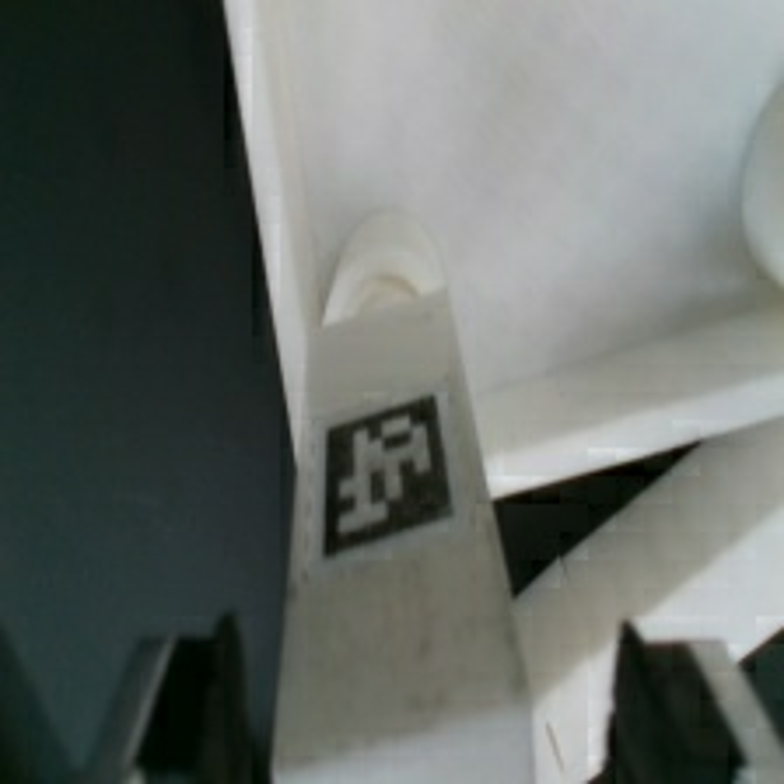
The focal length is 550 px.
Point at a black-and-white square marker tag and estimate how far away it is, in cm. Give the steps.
Location: (386, 474)
Opposite edges: (325, 492), (442, 455)
Size in pixels = √((442 − 325)² + (492 − 455)²) = 123 px
True size ≈ 2.0 cm
Distance from the camera = focal length × true size / size in pixels = 550 × 2.0 / 123 = 8.9 cm
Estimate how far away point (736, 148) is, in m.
0.151
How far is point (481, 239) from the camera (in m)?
0.157
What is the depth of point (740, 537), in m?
0.145
